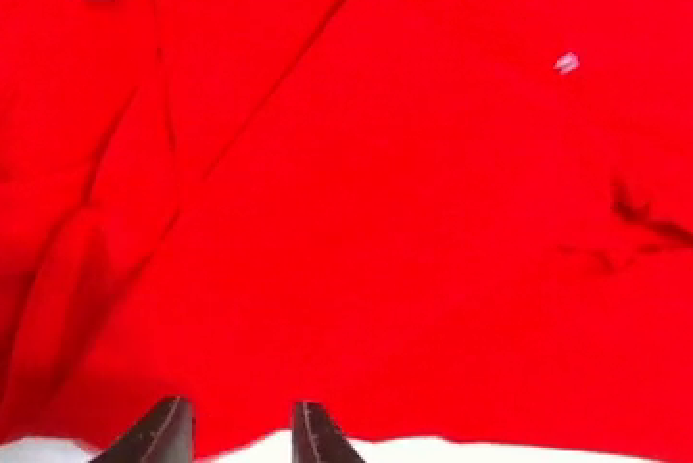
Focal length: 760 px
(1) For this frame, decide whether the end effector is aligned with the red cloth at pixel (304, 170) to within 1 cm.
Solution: no
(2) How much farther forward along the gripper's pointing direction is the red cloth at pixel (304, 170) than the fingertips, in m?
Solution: 0.110 m along the approach axis.
